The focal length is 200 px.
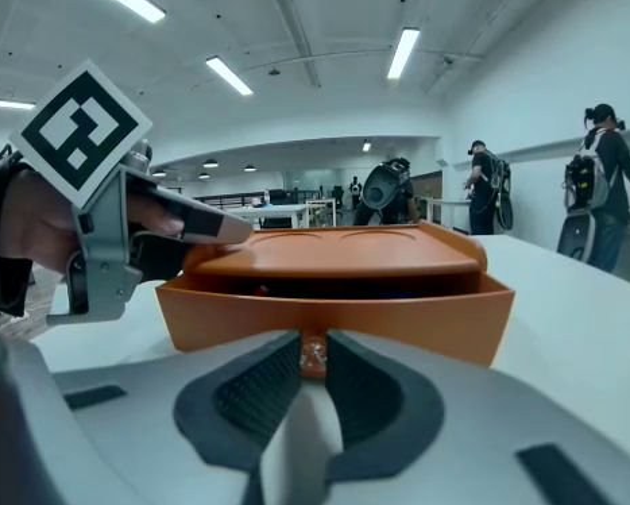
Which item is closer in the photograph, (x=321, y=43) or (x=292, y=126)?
(x=321, y=43)

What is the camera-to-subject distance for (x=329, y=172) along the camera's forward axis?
5.463 metres

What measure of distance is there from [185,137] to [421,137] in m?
5.760

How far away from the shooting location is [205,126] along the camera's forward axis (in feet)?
13.438

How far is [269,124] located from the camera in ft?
13.111

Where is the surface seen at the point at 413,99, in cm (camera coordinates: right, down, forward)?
(209.2, -318.2, 331.8)

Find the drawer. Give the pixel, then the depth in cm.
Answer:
[422, 316], 11.1 cm

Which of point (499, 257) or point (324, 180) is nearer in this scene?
point (499, 257)

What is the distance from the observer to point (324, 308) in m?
0.119

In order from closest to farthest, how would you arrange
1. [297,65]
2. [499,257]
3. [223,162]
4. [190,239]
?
[190,239] → [499,257] → [297,65] → [223,162]

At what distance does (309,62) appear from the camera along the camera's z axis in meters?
2.683

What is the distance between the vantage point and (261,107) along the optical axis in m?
3.848

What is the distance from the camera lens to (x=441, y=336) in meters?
0.113

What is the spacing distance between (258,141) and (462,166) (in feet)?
14.385

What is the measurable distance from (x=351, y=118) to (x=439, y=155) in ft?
6.855

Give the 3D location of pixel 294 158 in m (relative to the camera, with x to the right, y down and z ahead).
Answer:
(-0.575, -2.613, 5.292)

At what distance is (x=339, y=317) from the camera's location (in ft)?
0.391

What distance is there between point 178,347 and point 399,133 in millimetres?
4746

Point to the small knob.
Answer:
[310, 353]
